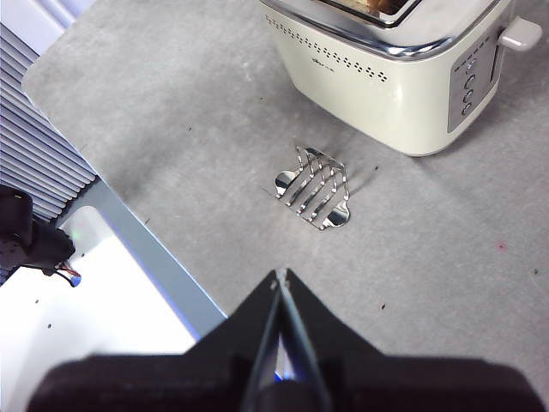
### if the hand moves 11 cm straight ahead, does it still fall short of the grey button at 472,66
yes

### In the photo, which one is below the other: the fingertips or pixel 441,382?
In the photo, pixel 441,382 is below the fingertips.

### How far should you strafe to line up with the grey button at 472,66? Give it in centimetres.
Probably 16.7 cm to the right.

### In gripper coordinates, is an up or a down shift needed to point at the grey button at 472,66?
It's up.

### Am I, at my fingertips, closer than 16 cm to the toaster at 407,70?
no

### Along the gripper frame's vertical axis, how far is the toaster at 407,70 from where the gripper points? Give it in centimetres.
Go 5.9 cm up.

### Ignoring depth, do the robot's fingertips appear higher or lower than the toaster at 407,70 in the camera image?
The robot's fingertips are lower in the camera image.

